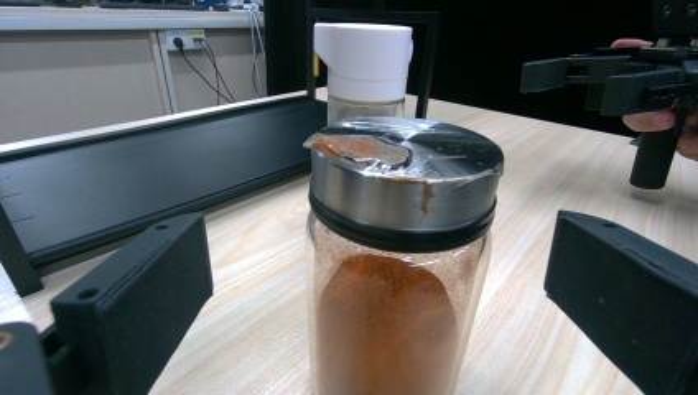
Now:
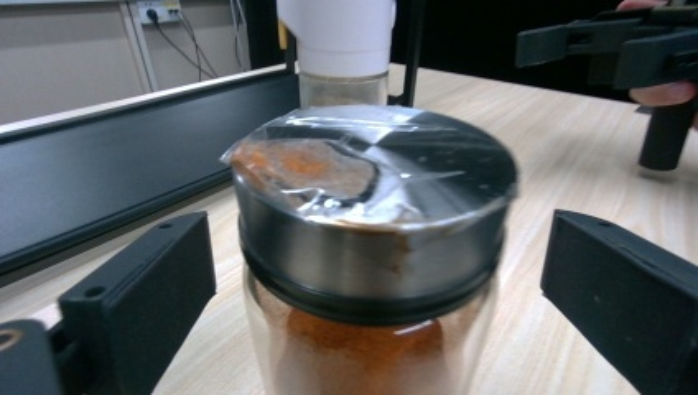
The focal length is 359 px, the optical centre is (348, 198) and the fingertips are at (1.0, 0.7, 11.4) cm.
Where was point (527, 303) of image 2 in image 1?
[522, 297]
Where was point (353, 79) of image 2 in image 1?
[374, 104]
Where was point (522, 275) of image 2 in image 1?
[519, 275]
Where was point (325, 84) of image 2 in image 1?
[350, 107]
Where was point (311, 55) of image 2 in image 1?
[340, 82]
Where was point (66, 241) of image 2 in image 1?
[101, 238]
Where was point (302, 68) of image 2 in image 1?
[330, 93]
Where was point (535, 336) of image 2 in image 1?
[528, 322]
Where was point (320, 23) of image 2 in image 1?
[350, 56]
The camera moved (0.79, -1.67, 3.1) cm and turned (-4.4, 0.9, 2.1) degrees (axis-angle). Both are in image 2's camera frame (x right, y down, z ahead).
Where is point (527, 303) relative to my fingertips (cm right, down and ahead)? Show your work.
In image 1: (522, 297)
Lens distortion: small
With the camera's turn undone = (522, 297) rotated by (4.4, -0.9, -2.1) degrees = (515, 261)
Shift in y = 261 - 303 = -42 px
Pixels from centre = 261 - 198 = 63 px
Depth = (focal length * move down - pixels from centre * move ahead) / shift = (359 * (-1.67) - 63 * 3.1) / (-42) = (-599.53 - 195.3) / (-42) = -794.83 / (-42) = 18.9 cm
Right of the camera = (x - centre x) * depth / focal length = (527 - 348) * 18.9 / 359 = 9.4 cm
Down from the camera = (y - centre y) * depth / focal length = (303 - 198) * 18.9 / 359 = 5.5 cm
From the fingertips = (right, down, depth) - fingertips = (9.4, 5.5, 18.9) - (1.0, 0.7, 11.4) = (8.4, 4.8, 7.5) cm
Between the fingers? no
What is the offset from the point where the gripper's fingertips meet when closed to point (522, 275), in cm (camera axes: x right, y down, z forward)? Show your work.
In image 1: (519, 275)
Lens distortion: small
With the camera's turn undone = (519, 275) rotated by (4.4, -0.9, -2.1) degrees = (512, 240)
Shift in y = 240 - 275 = -35 px
Pixels from centre = 240 - 198 = 42 px
Depth = (focal length * move down - pixels from centre * move ahead) / shift = (359 * (-1.67) - 42 * 3.1) / (-35) = (-599.53 - 130.2) / (-35) = -729.73 / (-35) = 20.8 cm
Right of the camera = (x - centre x) * depth / focal length = (522 - 348) * 20.8 / 359 = 10.1 cm
Down from the camera = (y - centre y) * depth / focal length = (275 - 198) * 20.8 / 359 = 4.5 cm
From the fingertips = (right, down, depth) - fingertips = (10.1, 4.5, 20.8) - (1.0, 0.7, 11.4) = (9.1, 3.8, 9.4) cm
Between the fingers? no
